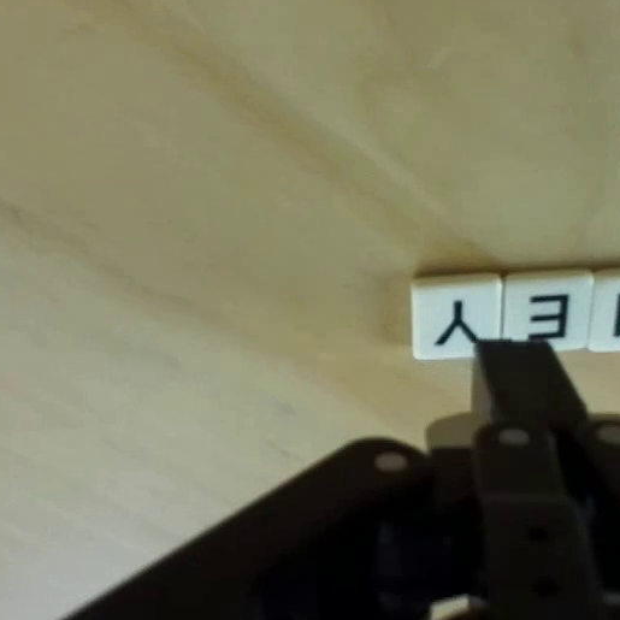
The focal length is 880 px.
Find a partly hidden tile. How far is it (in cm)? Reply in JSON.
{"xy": [544, 317], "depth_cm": 18.5}
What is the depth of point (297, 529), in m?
0.105
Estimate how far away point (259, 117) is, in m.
0.163
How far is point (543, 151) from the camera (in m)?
0.169
